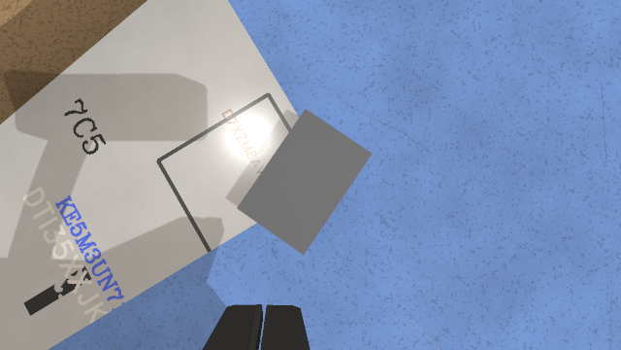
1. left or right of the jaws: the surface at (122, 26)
Left
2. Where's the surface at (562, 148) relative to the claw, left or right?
Right
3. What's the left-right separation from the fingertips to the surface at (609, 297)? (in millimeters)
Right: 146mm
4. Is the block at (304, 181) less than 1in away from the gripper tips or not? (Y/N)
N
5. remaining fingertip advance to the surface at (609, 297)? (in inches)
Around 2.2in
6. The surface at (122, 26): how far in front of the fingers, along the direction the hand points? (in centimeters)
Around 13.1cm
